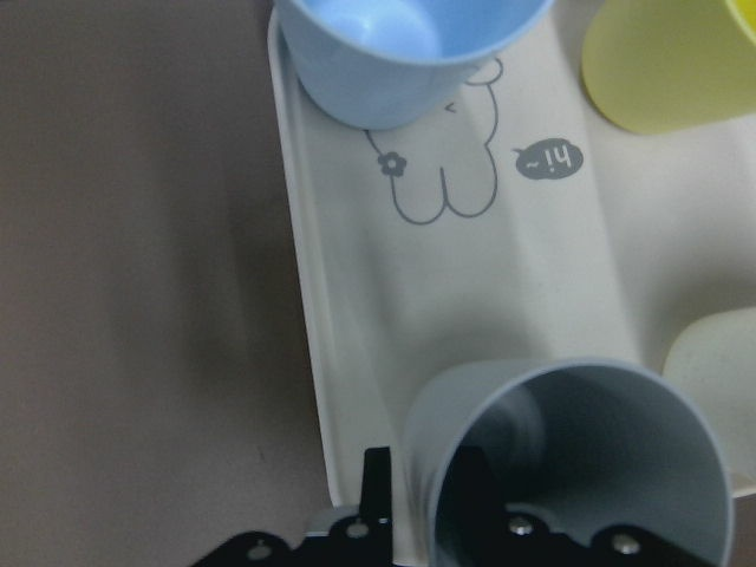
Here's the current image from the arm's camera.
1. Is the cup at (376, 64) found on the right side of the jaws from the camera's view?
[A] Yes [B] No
B
